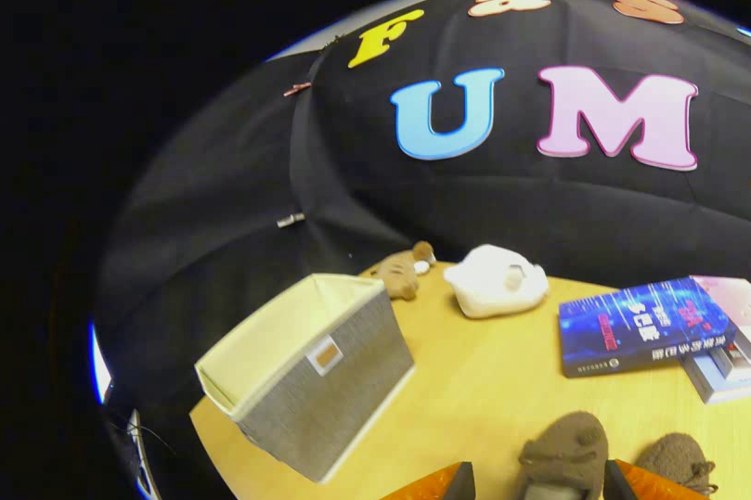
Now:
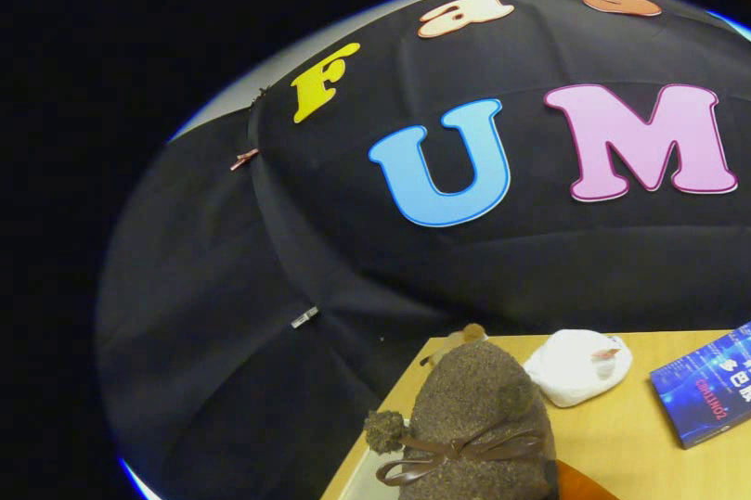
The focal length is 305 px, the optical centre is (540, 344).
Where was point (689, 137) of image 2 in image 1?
[657, 118]
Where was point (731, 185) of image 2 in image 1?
[690, 165]
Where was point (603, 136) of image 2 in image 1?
[578, 106]
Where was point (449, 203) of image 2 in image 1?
[438, 141]
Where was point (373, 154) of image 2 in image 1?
[394, 97]
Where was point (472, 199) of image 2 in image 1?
[456, 141]
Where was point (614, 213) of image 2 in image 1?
[570, 169]
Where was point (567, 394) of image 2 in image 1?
[471, 304]
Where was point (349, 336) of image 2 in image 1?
[322, 246]
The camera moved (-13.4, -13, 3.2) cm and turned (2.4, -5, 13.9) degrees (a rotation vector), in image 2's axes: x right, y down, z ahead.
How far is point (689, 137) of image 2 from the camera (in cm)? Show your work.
In image 1: (657, 118)
Lens distortion: too large to triangulate
Depth by eye ≈ 39.8 cm
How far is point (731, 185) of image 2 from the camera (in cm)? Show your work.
In image 1: (690, 165)
Lens distortion: too large to triangulate
Depth by eye ≈ 44.7 cm
